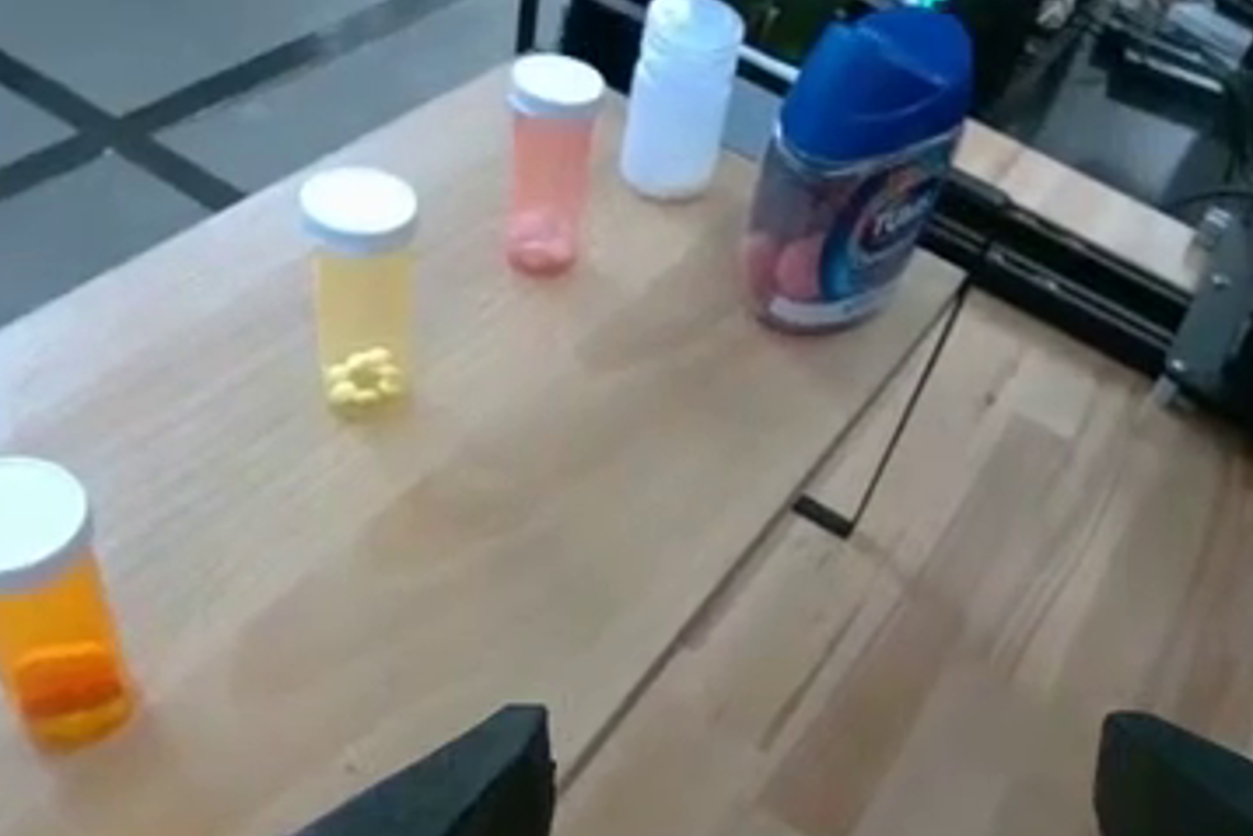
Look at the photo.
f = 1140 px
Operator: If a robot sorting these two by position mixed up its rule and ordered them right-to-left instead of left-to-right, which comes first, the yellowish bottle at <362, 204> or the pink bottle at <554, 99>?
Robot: The pink bottle.
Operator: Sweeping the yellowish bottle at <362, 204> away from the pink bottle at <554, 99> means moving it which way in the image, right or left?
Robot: Left.
